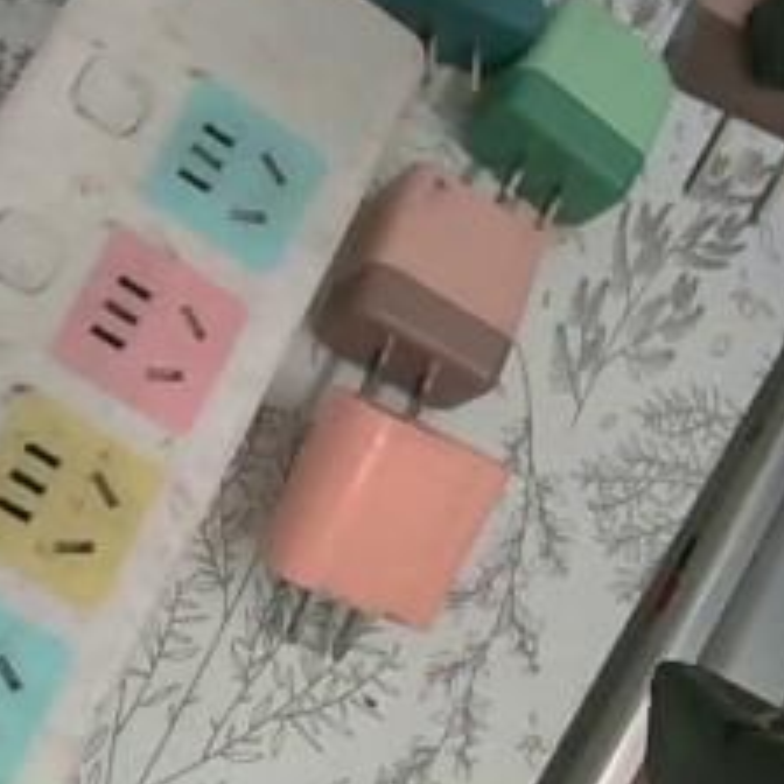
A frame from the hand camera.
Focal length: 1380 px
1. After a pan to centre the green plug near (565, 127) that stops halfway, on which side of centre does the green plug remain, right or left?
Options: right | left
right
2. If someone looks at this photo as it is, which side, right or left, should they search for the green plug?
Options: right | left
right
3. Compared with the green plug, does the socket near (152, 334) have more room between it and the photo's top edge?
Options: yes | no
yes
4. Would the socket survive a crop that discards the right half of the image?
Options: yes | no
yes
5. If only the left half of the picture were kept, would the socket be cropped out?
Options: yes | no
no
